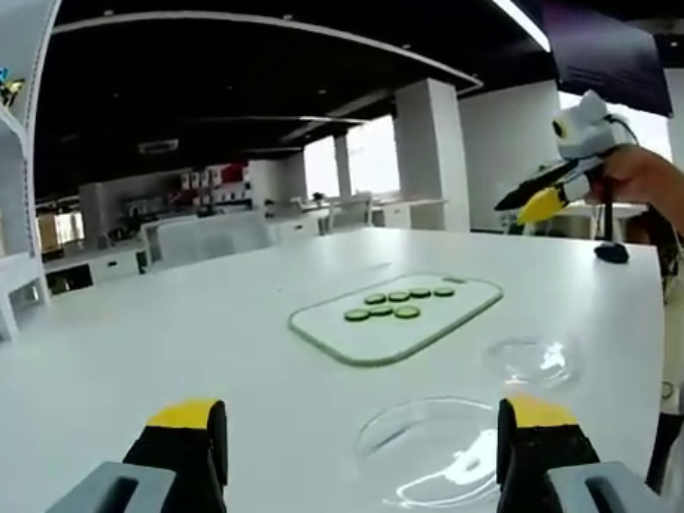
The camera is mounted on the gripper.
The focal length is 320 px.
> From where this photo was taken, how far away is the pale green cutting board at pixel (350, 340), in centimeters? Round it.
35 cm.
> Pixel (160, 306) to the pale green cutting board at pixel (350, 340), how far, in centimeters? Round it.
43 cm.
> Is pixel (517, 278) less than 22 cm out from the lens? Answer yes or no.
No.
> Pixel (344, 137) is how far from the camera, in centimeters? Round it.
573 cm.
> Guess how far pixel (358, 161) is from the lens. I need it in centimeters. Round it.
576 cm.
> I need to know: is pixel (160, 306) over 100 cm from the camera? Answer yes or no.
No.
